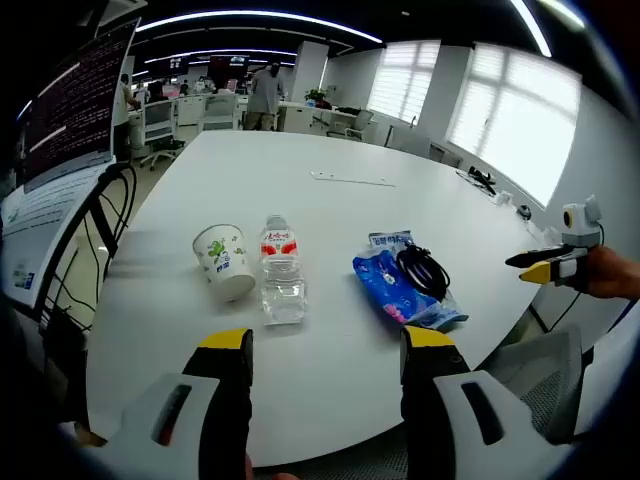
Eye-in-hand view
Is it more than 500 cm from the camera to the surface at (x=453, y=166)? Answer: nope
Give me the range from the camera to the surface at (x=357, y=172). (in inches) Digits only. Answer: 27.5
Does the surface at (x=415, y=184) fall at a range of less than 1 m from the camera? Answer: yep
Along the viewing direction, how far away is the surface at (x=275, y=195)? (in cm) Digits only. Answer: 46.4
